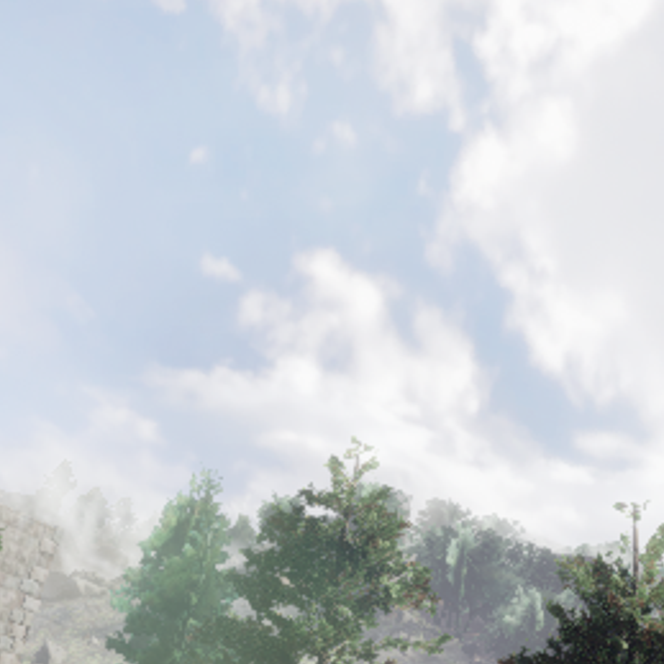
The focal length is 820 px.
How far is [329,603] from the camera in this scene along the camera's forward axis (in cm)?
2048

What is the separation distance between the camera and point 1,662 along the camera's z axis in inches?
968

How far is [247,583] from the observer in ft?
67.6

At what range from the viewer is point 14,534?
82.4 ft

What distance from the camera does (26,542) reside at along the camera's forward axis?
25552 mm

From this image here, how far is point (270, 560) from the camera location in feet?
68.4

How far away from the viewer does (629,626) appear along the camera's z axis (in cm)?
1405

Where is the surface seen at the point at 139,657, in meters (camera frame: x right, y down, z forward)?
(-6.13, 10.31, 26.70)

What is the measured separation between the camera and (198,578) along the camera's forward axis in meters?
28.3

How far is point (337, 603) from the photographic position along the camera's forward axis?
68.3 ft

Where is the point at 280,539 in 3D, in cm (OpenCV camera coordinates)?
(-142, 564, 2280)
